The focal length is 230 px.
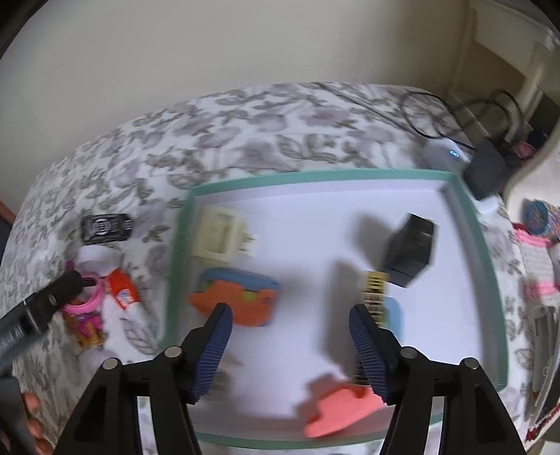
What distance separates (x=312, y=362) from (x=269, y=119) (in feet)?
1.035

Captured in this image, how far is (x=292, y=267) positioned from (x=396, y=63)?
0.465 metres

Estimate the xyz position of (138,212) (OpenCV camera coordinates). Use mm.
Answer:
(-187, -23, 264)

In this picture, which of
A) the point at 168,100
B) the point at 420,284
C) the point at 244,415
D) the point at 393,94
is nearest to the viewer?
the point at 244,415

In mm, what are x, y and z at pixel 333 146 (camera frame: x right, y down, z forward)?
(66, -103, 272)

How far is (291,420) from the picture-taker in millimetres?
136

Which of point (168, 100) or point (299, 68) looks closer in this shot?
point (299, 68)

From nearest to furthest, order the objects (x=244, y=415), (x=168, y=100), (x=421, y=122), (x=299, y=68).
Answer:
(x=244, y=415) < (x=421, y=122) < (x=299, y=68) < (x=168, y=100)

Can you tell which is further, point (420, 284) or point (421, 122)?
point (421, 122)

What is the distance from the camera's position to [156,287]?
0.690ft

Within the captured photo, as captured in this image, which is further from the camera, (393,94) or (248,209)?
(393,94)

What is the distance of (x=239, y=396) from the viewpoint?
0.150 m

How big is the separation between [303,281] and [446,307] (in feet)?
0.454

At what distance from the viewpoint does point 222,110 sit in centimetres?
35.4

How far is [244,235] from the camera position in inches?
7.75

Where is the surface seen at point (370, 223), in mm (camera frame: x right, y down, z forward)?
(88, -5, 213)

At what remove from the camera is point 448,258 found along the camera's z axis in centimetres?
18.4

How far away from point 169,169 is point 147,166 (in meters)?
0.055

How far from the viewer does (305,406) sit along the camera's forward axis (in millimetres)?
141

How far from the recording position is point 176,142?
12.85 inches

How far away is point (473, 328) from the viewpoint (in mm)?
145

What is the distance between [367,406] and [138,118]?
0.617 m

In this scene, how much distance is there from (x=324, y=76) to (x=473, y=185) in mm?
349
